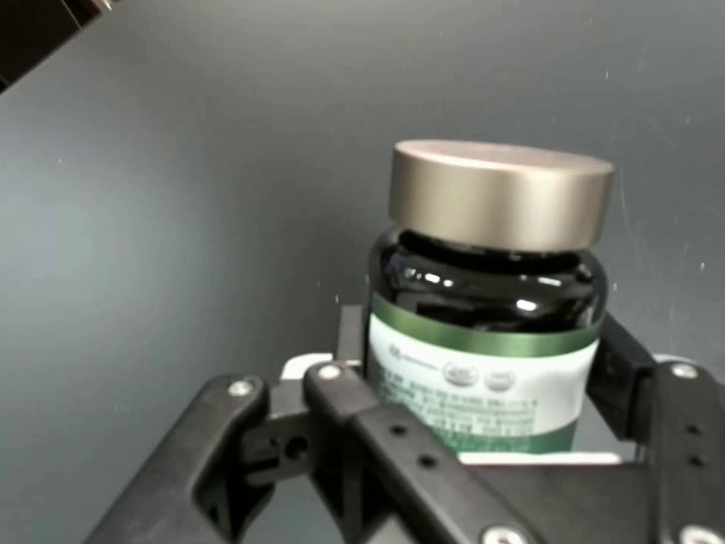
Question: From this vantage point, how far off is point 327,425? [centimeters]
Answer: About 10.9cm

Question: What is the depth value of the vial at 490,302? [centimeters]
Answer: About 12.5cm

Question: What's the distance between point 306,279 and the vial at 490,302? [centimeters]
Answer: About 19.0cm

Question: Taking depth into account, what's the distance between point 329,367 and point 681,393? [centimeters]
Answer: About 7.2cm

